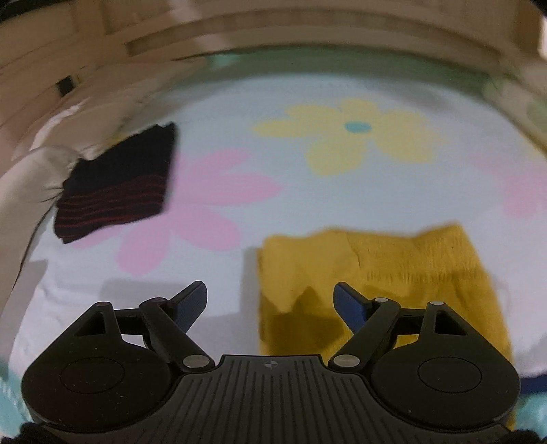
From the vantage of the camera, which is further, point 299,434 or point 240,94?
point 240,94

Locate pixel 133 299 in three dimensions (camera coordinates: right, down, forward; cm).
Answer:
(-13.4, 6.8, 21.3)

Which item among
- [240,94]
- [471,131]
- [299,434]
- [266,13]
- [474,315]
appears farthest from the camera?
[266,13]

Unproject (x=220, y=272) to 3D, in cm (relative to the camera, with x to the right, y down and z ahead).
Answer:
(-4.6, 4.0, 22.6)

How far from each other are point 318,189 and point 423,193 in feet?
0.44

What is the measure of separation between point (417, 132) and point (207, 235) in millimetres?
380

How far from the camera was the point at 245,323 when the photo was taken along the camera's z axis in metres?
0.19

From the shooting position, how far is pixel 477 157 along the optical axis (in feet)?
1.01

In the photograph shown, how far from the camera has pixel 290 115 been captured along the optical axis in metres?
0.42

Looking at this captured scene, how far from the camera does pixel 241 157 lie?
13.45 inches

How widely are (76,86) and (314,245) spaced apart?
928 mm

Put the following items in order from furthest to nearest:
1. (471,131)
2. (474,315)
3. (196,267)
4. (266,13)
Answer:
(266,13) → (471,131) → (196,267) → (474,315)

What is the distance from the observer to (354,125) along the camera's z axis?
381mm

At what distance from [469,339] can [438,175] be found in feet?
1.01

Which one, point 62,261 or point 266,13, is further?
point 266,13

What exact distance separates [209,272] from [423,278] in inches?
7.68

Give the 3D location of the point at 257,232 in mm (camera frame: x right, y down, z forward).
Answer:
(-13, 3, 254)

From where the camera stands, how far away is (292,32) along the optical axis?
67.8 cm

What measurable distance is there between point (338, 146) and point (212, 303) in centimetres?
27.3

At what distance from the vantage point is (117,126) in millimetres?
462

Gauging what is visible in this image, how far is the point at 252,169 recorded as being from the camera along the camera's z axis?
0.32 m

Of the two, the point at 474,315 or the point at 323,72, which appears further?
the point at 323,72

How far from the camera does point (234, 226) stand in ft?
0.86
